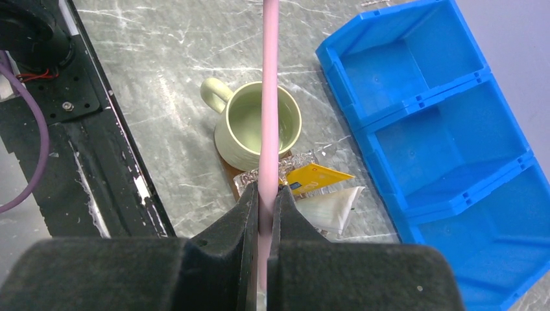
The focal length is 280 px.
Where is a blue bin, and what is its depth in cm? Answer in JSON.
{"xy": [401, 54], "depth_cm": 56.0}
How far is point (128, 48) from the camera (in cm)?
41.0
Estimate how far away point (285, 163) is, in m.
0.328
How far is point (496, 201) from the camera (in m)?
0.520
